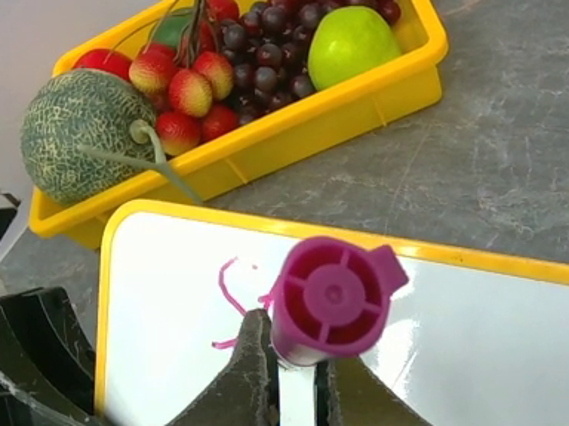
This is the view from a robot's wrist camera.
1. Find the distance between the magenta-ended marker and the camera. No need to be exact.
That's 8 cm.
2. Depth comparison between the yellow fruit tray and the whiteboard: which is farther?
The yellow fruit tray is further away.
3. Is the magenta-ended marker small enough across to fit a 3 cm opening? Return a boolean.
true
4. I'm wondering how far the whiteboard @ (491, 352) is from the yellow fruit tray @ (405, 86). No need to be exact.
roughly 30 cm
